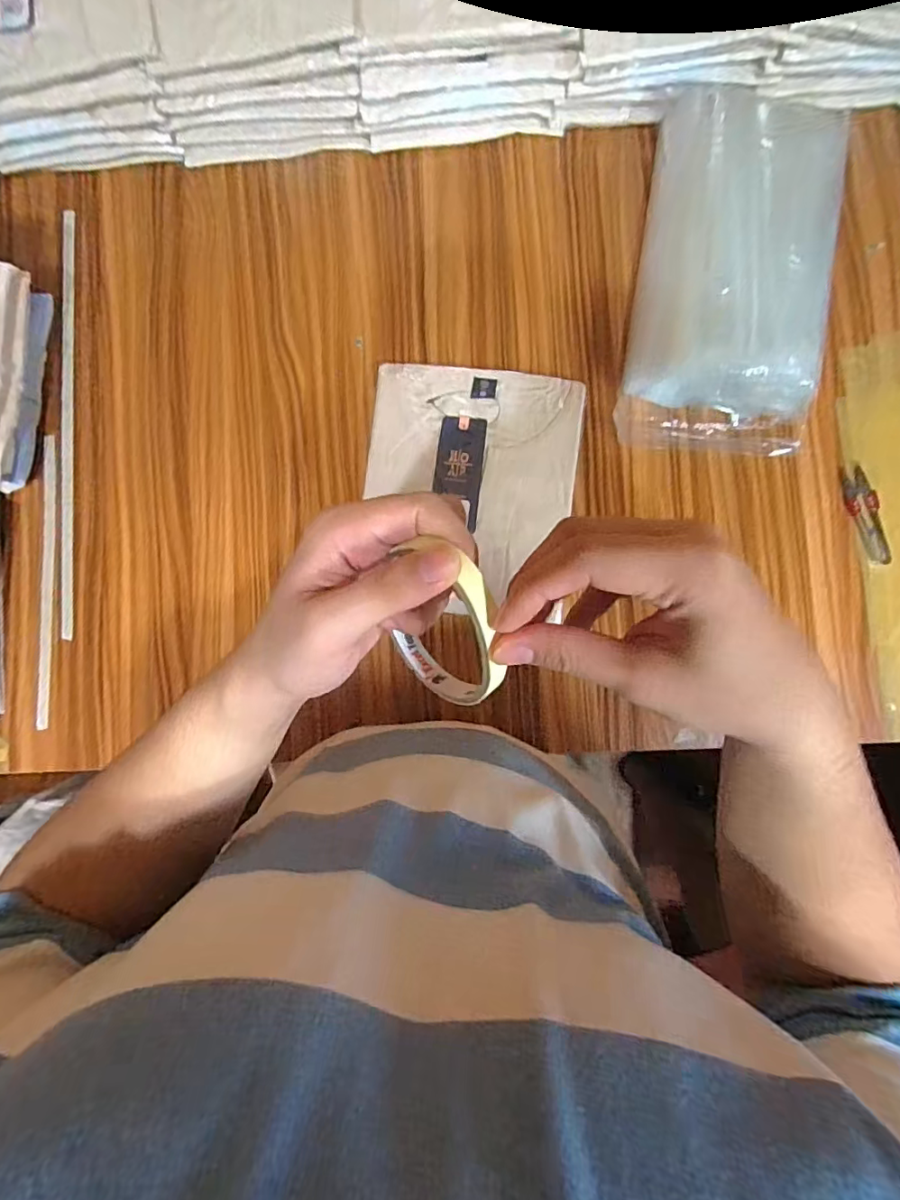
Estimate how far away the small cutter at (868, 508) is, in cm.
53.9
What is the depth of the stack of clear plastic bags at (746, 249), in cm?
51.8
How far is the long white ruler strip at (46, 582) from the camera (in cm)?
58.9
